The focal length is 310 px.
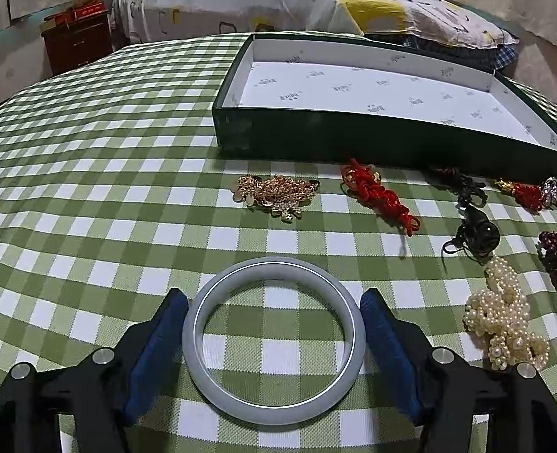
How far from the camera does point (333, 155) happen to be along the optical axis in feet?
0.62

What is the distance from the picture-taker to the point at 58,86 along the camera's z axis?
325 millimetres

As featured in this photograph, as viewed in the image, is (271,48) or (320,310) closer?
(320,310)

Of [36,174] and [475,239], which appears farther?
[36,174]

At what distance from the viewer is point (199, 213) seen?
0.528ft

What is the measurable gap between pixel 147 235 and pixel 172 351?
75 millimetres

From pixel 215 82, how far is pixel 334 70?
13.1cm

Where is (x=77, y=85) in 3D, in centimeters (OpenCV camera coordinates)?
(-26.8, -18.6, 31.8)

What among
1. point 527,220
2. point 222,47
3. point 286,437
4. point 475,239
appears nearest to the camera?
point 286,437

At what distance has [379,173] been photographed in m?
0.19

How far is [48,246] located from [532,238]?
297 millimetres

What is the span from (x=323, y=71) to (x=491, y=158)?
0.671ft

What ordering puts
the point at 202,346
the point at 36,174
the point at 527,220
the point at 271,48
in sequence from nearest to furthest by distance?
the point at 202,346
the point at 527,220
the point at 36,174
the point at 271,48

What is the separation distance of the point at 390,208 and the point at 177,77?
273mm

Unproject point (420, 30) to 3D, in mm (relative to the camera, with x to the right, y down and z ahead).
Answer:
(379, -515, 635)

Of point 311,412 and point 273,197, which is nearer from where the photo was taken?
point 311,412

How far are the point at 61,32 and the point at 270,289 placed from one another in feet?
7.01

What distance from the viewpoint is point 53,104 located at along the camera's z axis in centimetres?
28.1

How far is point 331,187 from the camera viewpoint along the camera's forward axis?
17.7 cm

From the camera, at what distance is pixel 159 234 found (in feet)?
0.49

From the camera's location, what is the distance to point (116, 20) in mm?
1618

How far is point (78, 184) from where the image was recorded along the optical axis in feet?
0.58

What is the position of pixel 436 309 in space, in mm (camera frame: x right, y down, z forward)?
(72, 38, 124)
